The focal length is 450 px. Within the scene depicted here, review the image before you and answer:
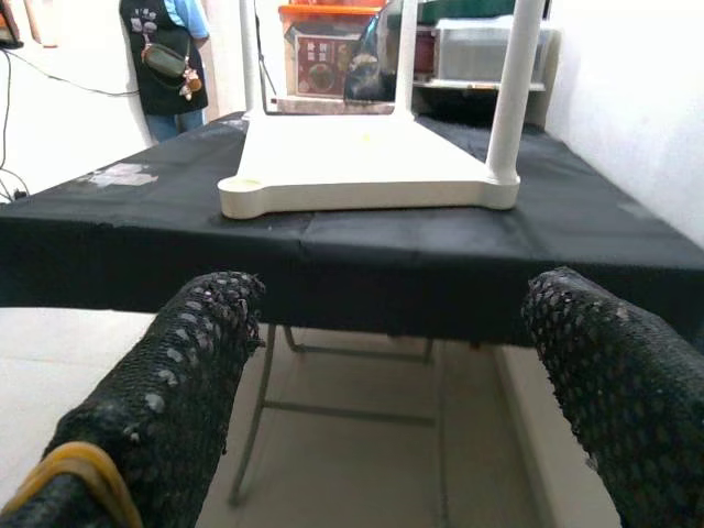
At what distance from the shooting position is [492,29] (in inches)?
40.61

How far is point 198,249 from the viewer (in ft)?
1.603

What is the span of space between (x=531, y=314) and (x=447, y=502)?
107.9 cm

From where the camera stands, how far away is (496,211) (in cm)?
56.7

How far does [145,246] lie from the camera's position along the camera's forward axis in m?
0.502

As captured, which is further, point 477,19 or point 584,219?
point 477,19

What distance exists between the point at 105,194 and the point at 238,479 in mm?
740

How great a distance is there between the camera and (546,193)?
2.121ft

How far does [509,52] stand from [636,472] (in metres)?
0.515

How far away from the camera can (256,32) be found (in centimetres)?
91.8

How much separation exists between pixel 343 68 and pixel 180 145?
2.638 feet

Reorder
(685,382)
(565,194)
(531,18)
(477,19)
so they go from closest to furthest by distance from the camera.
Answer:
1. (685,382)
2. (531,18)
3. (565,194)
4. (477,19)

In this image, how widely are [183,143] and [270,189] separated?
46.9 centimetres

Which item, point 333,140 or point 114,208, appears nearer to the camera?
point 114,208

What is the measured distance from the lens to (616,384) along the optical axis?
0.228 feet

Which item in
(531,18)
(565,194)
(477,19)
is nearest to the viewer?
(531,18)

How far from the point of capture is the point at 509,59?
49.4 centimetres

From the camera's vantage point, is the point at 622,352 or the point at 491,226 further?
the point at 491,226

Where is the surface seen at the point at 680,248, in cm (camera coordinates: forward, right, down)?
(49.7, 36.0, -1.6)

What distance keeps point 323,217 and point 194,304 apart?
451 millimetres

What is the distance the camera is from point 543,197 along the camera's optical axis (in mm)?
626

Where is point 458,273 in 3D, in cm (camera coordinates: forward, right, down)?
(44.3, 10.2, 1.1)

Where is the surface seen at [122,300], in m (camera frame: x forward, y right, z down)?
(0.531, -0.275, 0.046)
